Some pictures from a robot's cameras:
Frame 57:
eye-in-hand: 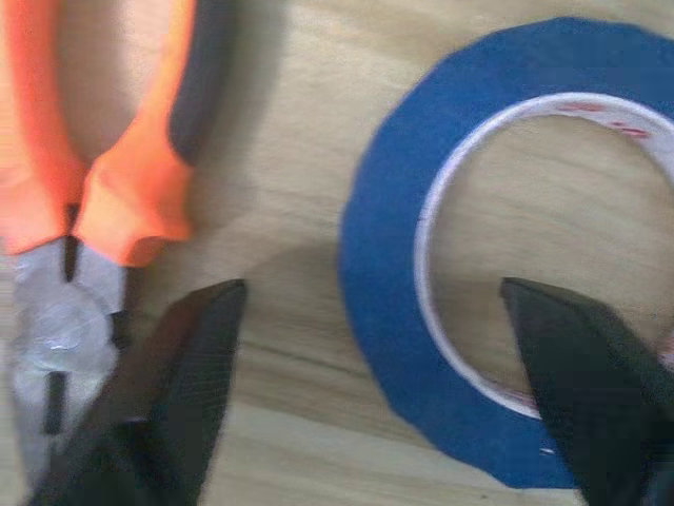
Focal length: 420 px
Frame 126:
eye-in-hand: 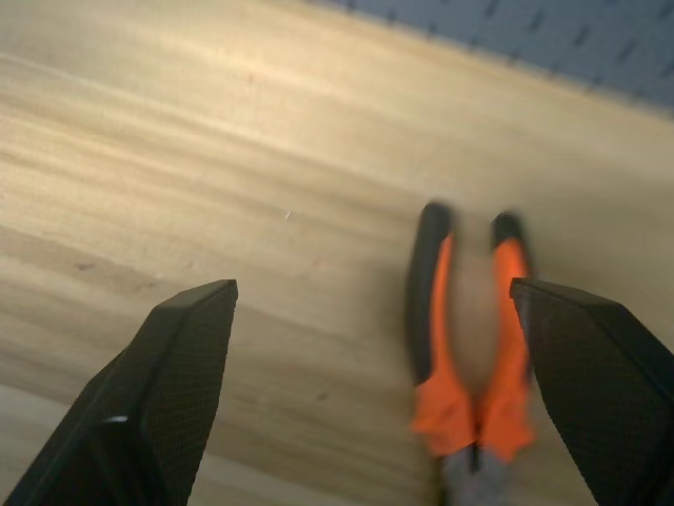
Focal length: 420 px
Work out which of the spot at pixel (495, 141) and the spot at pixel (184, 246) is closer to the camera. The spot at pixel (184, 246).
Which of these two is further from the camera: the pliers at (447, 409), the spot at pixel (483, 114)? The spot at pixel (483, 114).
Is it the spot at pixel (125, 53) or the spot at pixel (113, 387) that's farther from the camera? The spot at pixel (125, 53).
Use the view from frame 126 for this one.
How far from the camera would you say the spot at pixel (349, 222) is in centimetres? 16.9 cm.
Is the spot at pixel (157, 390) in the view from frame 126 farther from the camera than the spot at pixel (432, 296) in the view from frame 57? No.
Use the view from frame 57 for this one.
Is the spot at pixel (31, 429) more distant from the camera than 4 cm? Yes.
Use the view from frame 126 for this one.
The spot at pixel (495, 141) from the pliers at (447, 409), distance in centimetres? 11.7 cm.
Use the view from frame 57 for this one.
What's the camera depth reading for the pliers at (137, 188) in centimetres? 8.4 cm.
